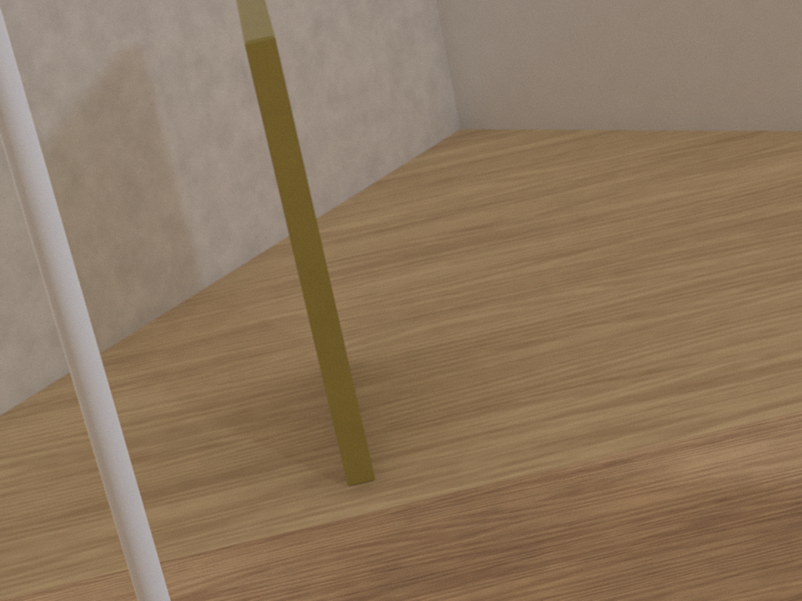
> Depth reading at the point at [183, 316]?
Its depth is about 363cm.
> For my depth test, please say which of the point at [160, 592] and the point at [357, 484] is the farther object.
My answer is the point at [357, 484].
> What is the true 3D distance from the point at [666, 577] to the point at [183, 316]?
About 300cm, straight-line.
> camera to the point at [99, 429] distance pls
It's 46cm away.
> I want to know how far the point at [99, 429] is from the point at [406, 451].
Best guess: 237cm.
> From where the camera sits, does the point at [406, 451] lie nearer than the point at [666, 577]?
No.
